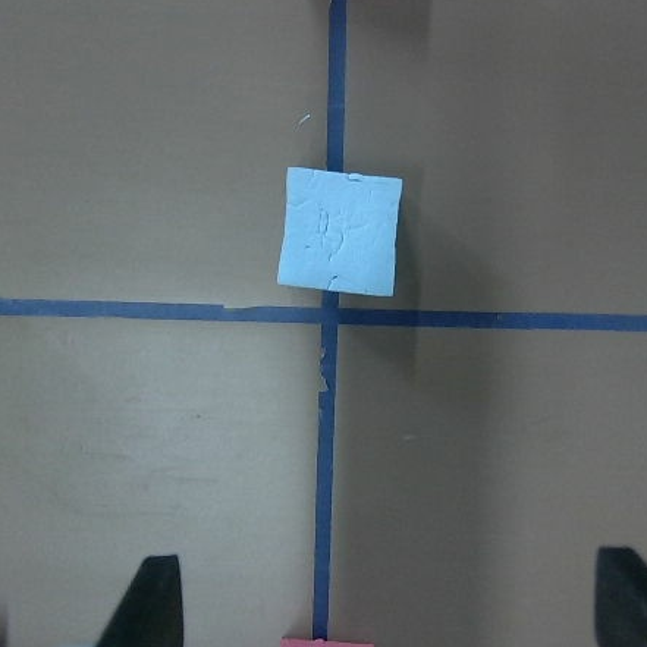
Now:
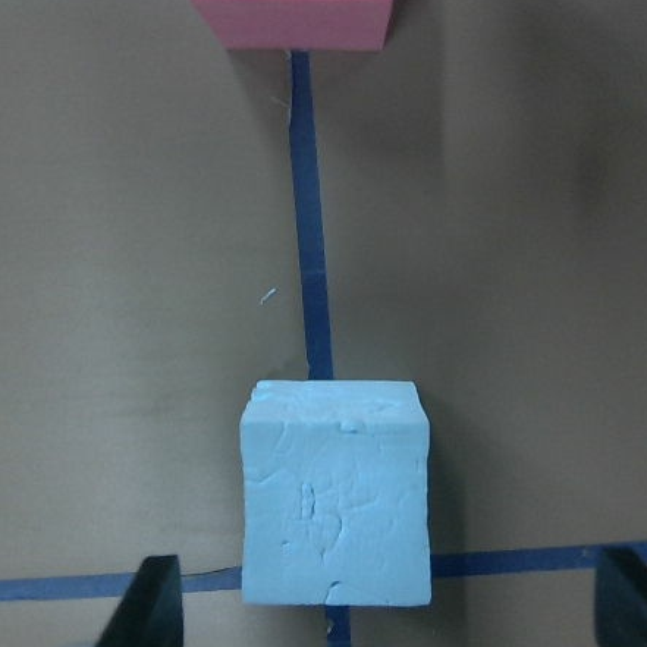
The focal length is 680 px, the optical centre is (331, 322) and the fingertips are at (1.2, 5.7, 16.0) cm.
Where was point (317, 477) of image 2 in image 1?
[331, 207]
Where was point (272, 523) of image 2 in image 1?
[301, 233]
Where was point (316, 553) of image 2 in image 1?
[326, 256]
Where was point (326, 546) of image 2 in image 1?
[332, 252]
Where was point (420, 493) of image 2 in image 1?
[392, 223]
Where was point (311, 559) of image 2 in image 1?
[322, 259]
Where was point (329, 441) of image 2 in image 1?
[341, 185]
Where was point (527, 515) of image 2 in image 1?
[464, 287]
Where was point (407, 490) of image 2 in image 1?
[385, 221]
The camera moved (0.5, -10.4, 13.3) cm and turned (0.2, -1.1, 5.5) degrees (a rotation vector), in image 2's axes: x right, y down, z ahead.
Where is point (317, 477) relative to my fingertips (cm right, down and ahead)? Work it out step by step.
In image 1: (331, 207)
Lens distortion: small
With the camera's turn undone = (331, 207) rotated by (-0.2, 1.1, -5.5) degrees = (333, 209)
Disparity in y = 209 - 477 = -268 px
Pixels from centre = 209 - 322 = -113 px
Depth = (focal length * move down - pixels from centre * move ahead) / disparity = (680 * (-10.4) - (-113) * 13.3) / (-268) = (-7072 - (-1502.9)) / (-268) = -5569.1 / (-268) = 20.8 cm
Right of the camera = (x - centre x) * depth / focal length = (317 - 331) * 20.8 / 680 = -0.4 cm
Down from the camera = (y - centre y) * depth / focal length = (477 - 322) * 20.8 / 680 = 4.7 cm
Offset = (right, down, depth) - fingertips = (-0.4, 4.7, 20.8) - (1.2, 5.7, 16.0) = (-1.6, -1.0, 4.8) cm
Between the fingers? no
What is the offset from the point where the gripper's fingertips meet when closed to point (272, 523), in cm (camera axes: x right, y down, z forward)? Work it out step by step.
In image 1: (301, 233)
Lens distortion: small
With the camera's turn undone = (301, 233) rotated by (-0.2, 1.1, -5.5) degrees = (306, 238)
Disparity in y = 238 - 523 = -285 px
Pixels from centre = 238 - 322 = -84 px
Depth = (focal length * move down - pixels from centre * move ahead) / disparity = (680 * (-10.4) - (-84) * 13.3) / (-285) = (-7072 - (-1117.2)) / (-285) = -5954.8 / (-285) = 20.9 cm
Right of the camera = (x - centre x) * depth / focal length = (272 - 331) * 20.9 / 680 = -1.8 cm
Down from the camera = (y - centre y) * depth / focal length = (523 - 322) * 20.9 / 680 = 6.2 cm
Offset = (right, down, depth) - fingertips = (-1.8, 6.2, 20.9) - (1.2, 5.7, 16.0) = (-3.0, 0.5, 4.9) cm
Between the fingers? no
